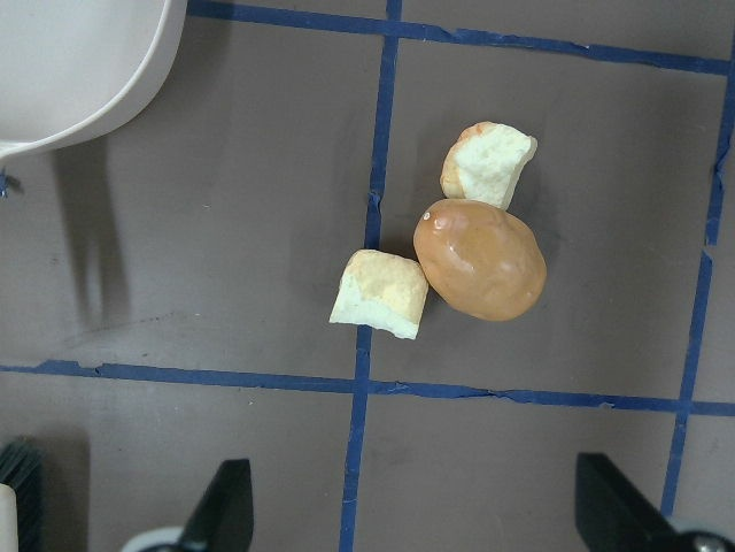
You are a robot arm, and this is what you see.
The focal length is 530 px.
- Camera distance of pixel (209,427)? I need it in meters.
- 0.37 meters
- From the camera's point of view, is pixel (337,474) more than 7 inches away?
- Yep
